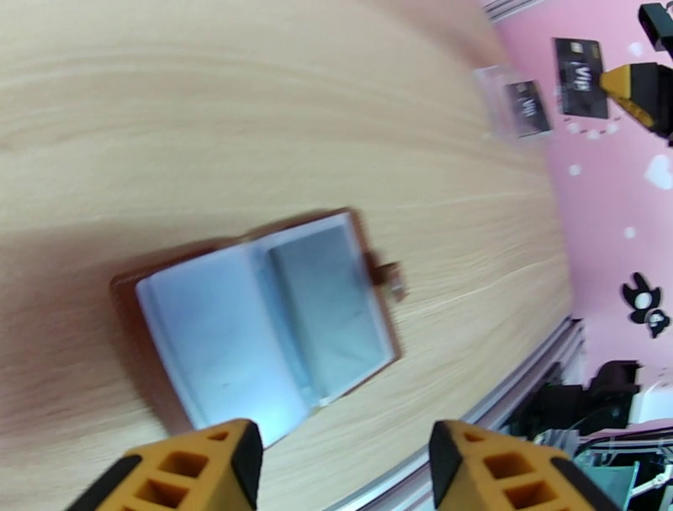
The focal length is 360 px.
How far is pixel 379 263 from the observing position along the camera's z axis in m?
0.236

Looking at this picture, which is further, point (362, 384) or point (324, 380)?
point (362, 384)

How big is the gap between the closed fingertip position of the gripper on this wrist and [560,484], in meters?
0.059

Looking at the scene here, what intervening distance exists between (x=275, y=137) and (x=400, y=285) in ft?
0.387

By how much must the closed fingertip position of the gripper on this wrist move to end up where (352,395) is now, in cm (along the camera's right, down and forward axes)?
(0.5, 3.5, 12.0)

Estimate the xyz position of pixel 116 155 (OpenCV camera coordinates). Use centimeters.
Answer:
(-11.0, -5.3, 14.1)

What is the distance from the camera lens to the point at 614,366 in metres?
0.320

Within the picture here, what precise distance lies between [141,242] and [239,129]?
0.281ft

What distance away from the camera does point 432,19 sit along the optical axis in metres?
0.376

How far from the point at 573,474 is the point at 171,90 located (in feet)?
0.756

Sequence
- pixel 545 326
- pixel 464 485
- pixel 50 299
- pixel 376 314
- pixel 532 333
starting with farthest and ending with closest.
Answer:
pixel 545 326
pixel 532 333
pixel 376 314
pixel 50 299
pixel 464 485

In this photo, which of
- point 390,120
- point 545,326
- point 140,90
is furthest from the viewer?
point 545,326

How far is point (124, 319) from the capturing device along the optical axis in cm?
13.6

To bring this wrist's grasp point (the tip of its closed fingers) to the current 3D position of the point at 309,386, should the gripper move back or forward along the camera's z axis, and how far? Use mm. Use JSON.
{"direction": "forward", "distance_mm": 88}

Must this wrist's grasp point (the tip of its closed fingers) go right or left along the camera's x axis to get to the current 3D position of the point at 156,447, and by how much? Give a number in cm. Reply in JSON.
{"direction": "left", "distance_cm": 4.6}

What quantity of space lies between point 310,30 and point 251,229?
17.3cm

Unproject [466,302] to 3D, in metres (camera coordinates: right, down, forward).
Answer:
(0.112, 0.036, 0.302)

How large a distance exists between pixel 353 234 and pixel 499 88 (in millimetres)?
364

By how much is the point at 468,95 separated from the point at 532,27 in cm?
46.2

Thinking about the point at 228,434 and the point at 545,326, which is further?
the point at 545,326

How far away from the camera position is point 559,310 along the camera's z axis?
19.28 inches

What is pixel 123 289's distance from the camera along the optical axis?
12.9 centimetres

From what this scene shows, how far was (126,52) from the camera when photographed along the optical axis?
5.62 inches

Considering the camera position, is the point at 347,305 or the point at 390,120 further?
the point at 390,120

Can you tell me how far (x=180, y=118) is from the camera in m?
0.164

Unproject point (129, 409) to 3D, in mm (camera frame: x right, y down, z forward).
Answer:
(-97, 68, 129)

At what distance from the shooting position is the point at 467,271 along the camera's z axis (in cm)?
30.9
